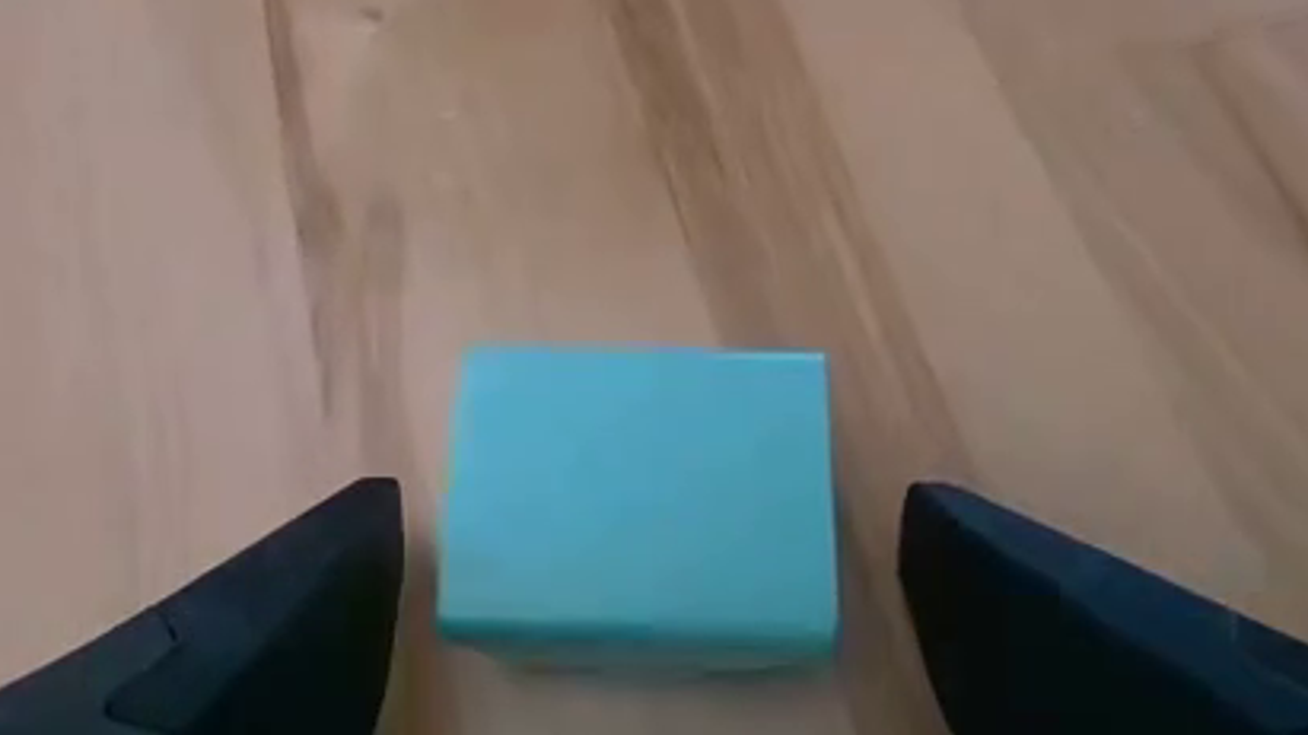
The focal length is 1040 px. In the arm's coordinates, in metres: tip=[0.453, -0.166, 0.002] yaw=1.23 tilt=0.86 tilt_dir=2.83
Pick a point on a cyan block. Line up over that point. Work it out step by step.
Cyan block: at (641, 510)
Where the gripper would land: (654, 544)
Error right in the image ≈ -0.002 m
Error up in the image ≈ -0.002 m
Image right, in the arm's axes = (cos(yaw), sin(yaw)) = (cos(1.23), sin(1.23)) = (0.334, 0.942)
Image up, in the arm's axes = (-sin(yaw), cos(yaw)) = (-0.942, 0.334)
Move = error right × image right + error up × image up = -0.002 × (0.334, 0.942) + (-0.002) × (-0.942, 0.334) = (0.001, -0.003) m
Target = tip + move = (0.453, -0.166) + (0.001, -0.003) = (0.454, -0.169) m
Length of the move = √(0.001² + (-0.003)²) = 0.003 m
Lined up before the move (within 0.02 m)? 0.003 < 0.02, so yes
